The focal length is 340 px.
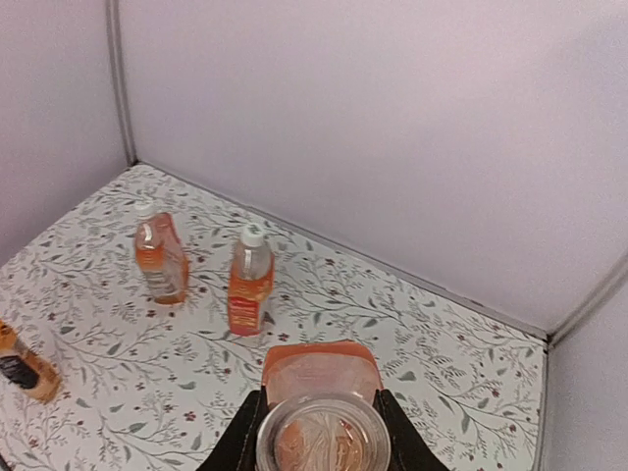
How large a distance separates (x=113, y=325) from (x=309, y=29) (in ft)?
1.951

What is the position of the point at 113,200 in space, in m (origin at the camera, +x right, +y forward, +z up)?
(-0.496, 0.716, 0.081)

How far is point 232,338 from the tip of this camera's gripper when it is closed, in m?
0.463

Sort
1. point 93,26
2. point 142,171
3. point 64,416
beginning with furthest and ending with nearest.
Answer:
point 142,171 > point 93,26 > point 64,416

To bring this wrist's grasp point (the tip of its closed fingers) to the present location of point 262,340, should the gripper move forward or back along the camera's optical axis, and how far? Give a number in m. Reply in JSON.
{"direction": "forward", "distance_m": 0.433}

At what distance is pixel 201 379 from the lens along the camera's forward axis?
18.01 inches

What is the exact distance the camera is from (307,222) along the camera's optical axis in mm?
724

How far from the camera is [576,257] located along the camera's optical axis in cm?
48.6

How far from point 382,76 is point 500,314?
0.527 meters

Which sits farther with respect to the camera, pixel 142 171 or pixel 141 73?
pixel 142 171

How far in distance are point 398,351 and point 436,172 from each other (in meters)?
0.311

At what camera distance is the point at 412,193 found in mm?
574

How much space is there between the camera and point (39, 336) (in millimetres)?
438

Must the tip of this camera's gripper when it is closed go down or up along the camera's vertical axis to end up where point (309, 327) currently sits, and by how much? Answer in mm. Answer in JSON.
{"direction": "down", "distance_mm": 107}

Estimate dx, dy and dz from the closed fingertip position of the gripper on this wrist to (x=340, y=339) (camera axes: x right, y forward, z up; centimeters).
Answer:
(4.2, 45.2, -12.6)

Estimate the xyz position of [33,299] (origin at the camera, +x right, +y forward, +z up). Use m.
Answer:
(-0.553, 0.485, -0.130)

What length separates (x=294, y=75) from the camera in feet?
1.744

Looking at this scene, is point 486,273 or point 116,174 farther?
point 116,174

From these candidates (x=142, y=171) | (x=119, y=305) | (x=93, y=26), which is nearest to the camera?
(x=119, y=305)

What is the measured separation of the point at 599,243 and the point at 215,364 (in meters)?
0.689

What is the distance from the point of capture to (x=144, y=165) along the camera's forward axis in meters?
0.834

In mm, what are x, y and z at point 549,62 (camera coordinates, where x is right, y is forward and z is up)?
(324, 343, 238)

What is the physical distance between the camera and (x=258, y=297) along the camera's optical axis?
17.40 inches

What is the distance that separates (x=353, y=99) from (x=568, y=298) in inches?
22.68

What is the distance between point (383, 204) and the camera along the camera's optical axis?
615 mm

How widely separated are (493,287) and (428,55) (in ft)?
1.509

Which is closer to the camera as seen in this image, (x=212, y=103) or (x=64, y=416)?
(x=64, y=416)
